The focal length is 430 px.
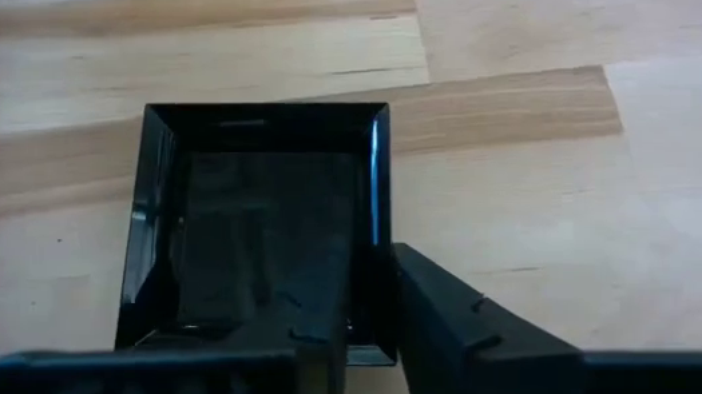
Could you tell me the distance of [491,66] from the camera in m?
0.13

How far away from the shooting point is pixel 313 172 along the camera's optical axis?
0.12m

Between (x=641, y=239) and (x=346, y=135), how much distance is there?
84 mm

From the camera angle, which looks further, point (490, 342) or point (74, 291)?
point (74, 291)

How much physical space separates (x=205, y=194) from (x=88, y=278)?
0.04m

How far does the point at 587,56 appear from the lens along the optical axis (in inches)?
5.18

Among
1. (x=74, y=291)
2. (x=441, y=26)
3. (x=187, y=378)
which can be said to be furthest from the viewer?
(x=441, y=26)

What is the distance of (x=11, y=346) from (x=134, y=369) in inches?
4.05

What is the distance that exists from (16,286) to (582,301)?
14.9 centimetres

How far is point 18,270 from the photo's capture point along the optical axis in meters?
0.11

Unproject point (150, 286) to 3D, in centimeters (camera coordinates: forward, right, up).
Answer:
(10.3, -4.9, -2.2)

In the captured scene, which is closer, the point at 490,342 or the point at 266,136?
the point at 490,342

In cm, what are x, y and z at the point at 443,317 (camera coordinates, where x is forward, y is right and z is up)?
(7.0, 1.5, -1.9)

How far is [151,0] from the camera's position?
13.1cm

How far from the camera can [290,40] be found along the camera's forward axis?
13.0 centimetres

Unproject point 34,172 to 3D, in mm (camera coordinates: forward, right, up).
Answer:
(118, -90, 7)

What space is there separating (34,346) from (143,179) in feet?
0.17

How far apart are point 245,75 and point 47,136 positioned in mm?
60

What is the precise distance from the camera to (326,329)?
0.07 metres

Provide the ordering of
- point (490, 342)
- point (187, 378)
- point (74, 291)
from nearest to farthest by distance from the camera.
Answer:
point (187, 378) → point (490, 342) → point (74, 291)

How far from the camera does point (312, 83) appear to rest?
0.13 m

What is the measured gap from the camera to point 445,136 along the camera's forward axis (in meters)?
0.12
